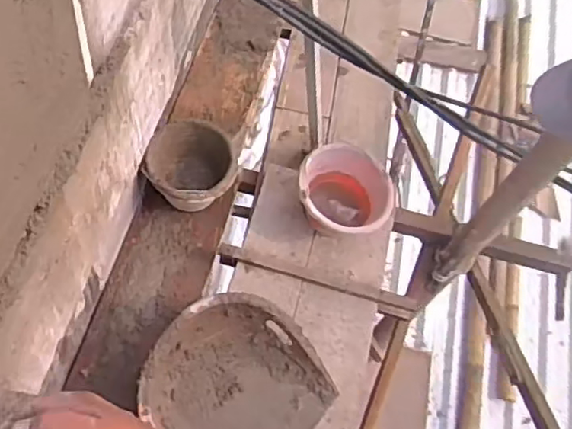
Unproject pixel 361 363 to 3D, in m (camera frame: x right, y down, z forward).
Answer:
(0.184, 0.376, 1.589)

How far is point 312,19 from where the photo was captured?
1320mm

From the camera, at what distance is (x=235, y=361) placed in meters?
1.52

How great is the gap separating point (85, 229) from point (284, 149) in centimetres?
88.2

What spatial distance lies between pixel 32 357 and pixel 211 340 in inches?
20.32

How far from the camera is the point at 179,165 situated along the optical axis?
70.22 inches

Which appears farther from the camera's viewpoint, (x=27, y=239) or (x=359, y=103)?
(x=359, y=103)

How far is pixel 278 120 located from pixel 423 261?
0.69 metres

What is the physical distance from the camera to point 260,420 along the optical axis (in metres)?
1.49

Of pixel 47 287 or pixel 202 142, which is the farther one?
pixel 202 142

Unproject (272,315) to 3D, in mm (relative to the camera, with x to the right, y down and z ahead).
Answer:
(-40, 248, 1506)

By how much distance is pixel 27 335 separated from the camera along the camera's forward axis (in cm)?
101.1

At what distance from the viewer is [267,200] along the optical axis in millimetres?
1778

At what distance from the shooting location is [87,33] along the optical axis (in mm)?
972

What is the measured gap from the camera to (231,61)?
78.78 inches

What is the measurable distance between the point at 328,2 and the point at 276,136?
2.370 ft

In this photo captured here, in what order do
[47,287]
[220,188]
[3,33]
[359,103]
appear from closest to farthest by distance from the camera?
[3,33]
[47,287]
[220,188]
[359,103]

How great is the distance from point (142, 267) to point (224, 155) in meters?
0.39

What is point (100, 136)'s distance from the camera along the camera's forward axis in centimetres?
108.4

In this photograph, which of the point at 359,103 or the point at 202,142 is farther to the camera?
the point at 359,103

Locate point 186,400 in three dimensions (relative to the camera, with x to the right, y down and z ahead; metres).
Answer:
(-0.244, 0.448, 1.457)

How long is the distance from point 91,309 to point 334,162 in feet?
2.49

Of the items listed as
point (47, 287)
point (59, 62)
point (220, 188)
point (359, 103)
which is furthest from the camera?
point (359, 103)
